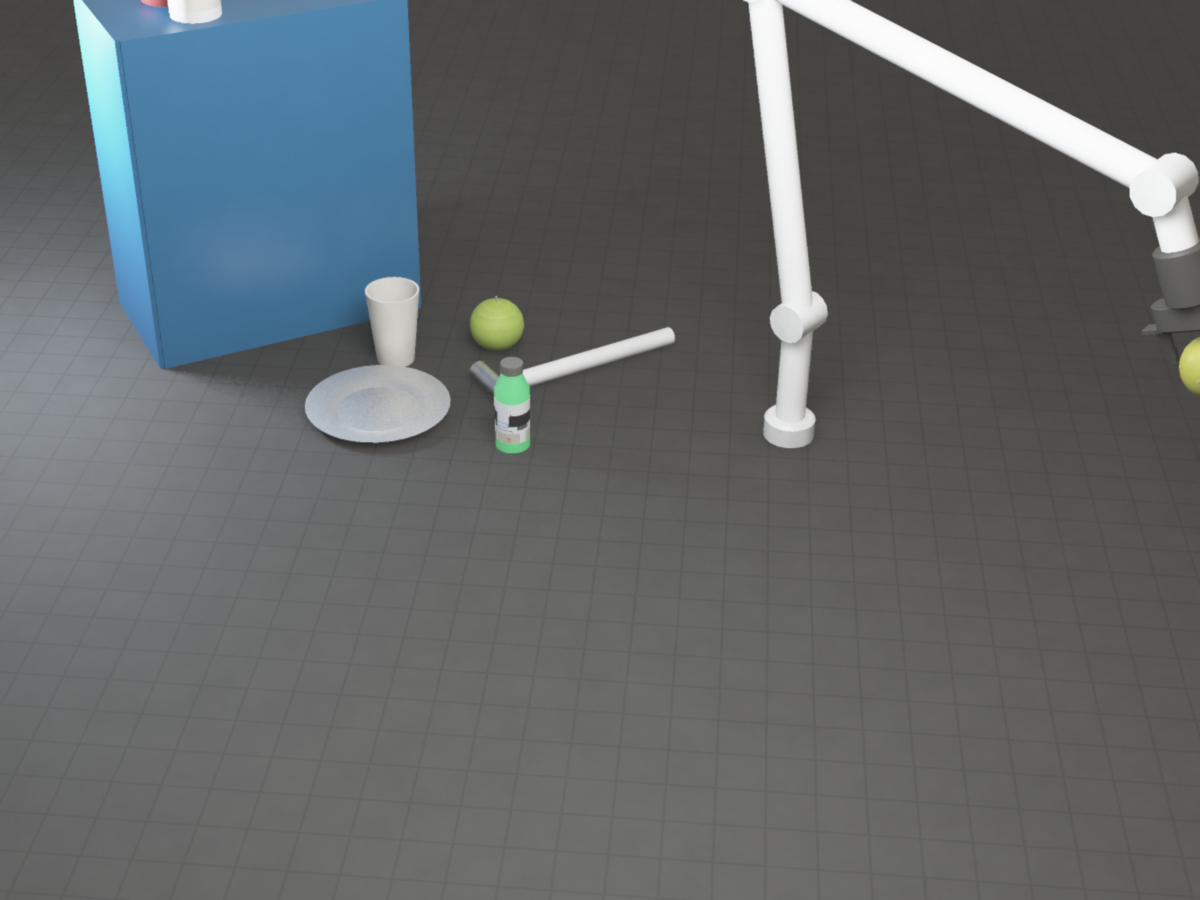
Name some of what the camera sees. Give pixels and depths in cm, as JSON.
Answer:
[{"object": "hammer", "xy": [578, 360], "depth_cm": 258.2}, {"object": "bottle", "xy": [512, 407], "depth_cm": 238.2}]

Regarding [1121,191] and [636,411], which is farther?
[1121,191]

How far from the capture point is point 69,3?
3.81m

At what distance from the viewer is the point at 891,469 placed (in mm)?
2405

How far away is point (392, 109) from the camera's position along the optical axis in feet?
8.37

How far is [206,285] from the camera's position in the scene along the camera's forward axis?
8.375ft

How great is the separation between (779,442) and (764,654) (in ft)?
1.42

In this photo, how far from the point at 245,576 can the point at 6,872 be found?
0.51 metres

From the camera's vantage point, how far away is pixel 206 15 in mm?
2374

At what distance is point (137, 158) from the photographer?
2.41 meters

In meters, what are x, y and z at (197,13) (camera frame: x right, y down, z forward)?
(-0.528, -0.573, 2.367)

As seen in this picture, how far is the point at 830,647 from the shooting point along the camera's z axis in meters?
2.10

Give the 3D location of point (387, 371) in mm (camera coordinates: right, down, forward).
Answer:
(-303, -112, 2568)

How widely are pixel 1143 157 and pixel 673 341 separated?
34.54 inches

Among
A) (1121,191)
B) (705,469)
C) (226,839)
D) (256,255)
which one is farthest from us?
(1121,191)

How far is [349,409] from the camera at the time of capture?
8.199 feet

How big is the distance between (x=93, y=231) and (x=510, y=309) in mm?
785

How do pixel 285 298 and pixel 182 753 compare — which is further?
pixel 285 298
